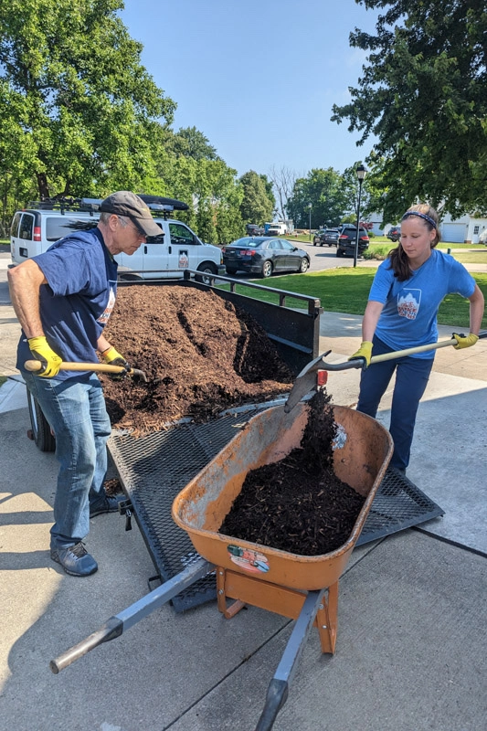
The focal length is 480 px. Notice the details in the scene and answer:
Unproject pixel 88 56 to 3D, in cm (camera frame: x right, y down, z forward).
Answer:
(-669, -1332, 2086)

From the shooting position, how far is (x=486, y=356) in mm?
7523

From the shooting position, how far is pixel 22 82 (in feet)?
67.2

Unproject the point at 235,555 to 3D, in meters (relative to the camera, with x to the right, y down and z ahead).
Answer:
(-0.03, 0.74, 1.89)

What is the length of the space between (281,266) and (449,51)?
31.0 feet

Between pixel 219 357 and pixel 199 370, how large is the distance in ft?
1.31

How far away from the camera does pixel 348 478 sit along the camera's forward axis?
2982mm

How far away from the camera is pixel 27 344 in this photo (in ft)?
8.22

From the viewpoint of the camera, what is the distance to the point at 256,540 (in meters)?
2.30

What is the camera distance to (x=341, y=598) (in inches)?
101

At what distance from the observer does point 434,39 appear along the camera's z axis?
12.9 m

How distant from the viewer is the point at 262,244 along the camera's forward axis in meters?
19.2

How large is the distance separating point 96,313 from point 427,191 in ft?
39.3

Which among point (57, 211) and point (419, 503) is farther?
point (57, 211)

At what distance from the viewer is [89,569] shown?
2.71 metres

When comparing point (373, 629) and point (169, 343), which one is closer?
point (373, 629)

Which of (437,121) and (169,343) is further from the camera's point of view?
(437,121)

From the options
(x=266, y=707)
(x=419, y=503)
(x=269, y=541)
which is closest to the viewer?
(x=266, y=707)

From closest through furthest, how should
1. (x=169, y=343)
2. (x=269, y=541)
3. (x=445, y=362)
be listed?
(x=269, y=541) → (x=169, y=343) → (x=445, y=362)

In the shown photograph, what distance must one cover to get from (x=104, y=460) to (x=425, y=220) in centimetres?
255

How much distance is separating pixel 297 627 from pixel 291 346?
299 cm

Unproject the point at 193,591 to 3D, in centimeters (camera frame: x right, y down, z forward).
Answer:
(-26, 118, 252)

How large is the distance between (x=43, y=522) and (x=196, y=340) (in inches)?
84.1
